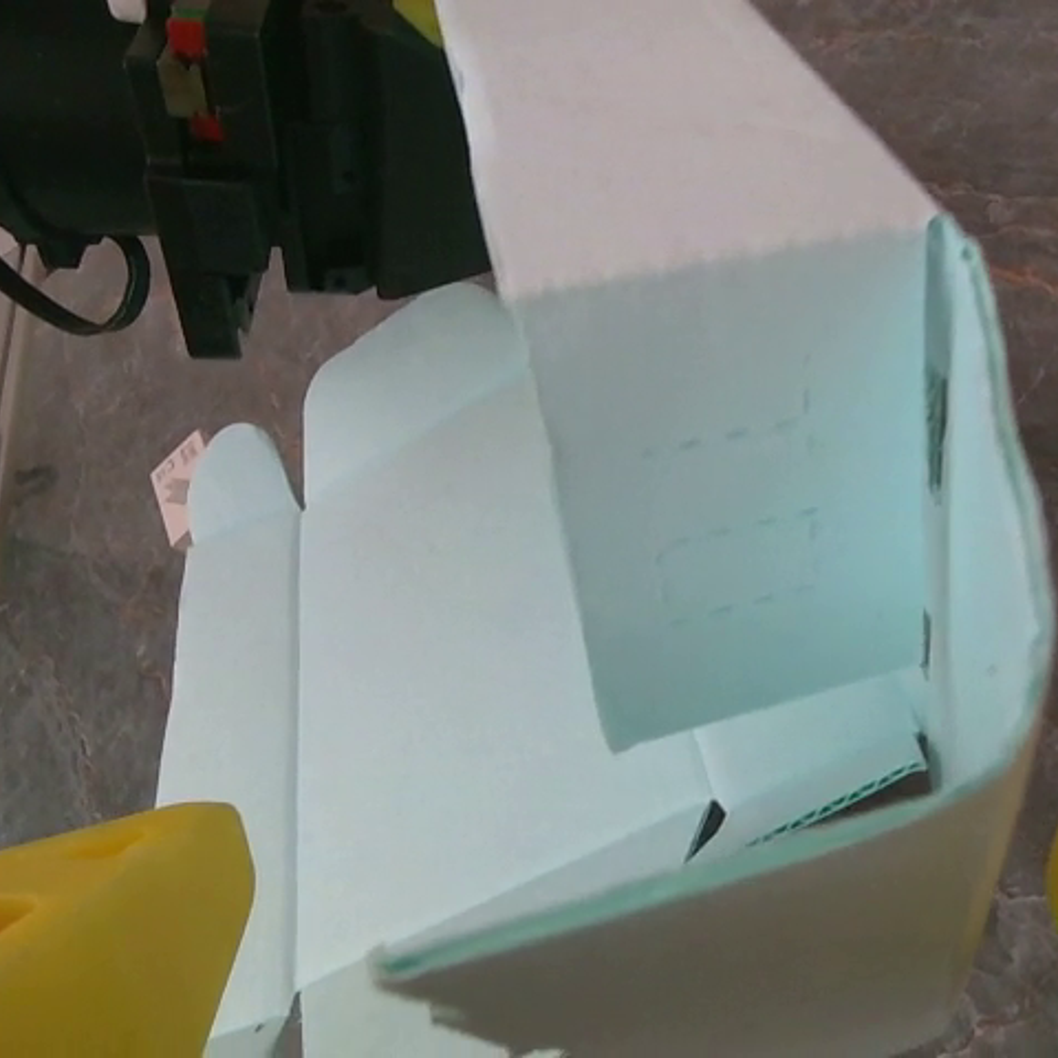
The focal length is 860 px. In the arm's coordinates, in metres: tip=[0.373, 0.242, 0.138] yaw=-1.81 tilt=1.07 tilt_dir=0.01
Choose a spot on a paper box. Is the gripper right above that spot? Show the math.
Paper box: pixel (664, 538)
Where the gripper would land: (875, 951)
Gap right in the picture: about 0.007 m, after correcting for the viewing angle (in raw pixels, the point is left of the landing spot)
Gap up in the picture: about 0.029 m
Picture right, in the arm's axes = (cos(yaw), sin(yaw)) = (cos(-1.81), sin(-1.81)) = (-0.237, -0.972)
Picture up, in the arm's axes = (-sin(yaw), cos(yaw)) = (0.972, -0.237)
Move = gap right * picture right + gap up * picture up = 0.007 * (-0.237, -0.972) + 0.029 * (0.972, -0.237) = (0.027, -0.014) m
Target = tip + move = (0.373, 0.242) + (0.027, -0.014) = (0.400, 0.228) m
Length of the move = sqrt(0.027^2 + (-0.014)^2) = 0.030 m
Lined up (within 0.02 m)? 0.030 >= 0.02, so no
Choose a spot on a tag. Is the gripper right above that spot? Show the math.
Tag: pixel (175, 472)
Where the gripper would land: (875, 951)
Gap right in the picture: about -0.272 m
Gap up in the picture: about 0.196 m
Picture right, in the arm's axes = (cos(yaw), sin(yaw)) = (cos(-1.81), sin(-1.81)) = (-0.237, -0.972)
Picture up, in the arm's axes = (-sin(yaw), cos(yaw)) = (0.972, -0.237)
Move = gap right * picture right + gap up * picture up = -0.272 * (-0.237, -0.972) + 0.196 * (0.972, -0.237) = (0.255, 0.218) m
Target = tip + move = (0.373, 0.242) + (0.255, 0.218) = (0.628, 0.460) m
Length of the move = sqrt(0.255^2 + 0.218^2) = 0.335 m
Lined up (within 0.02 m)? 0.335 >= 0.02, so no
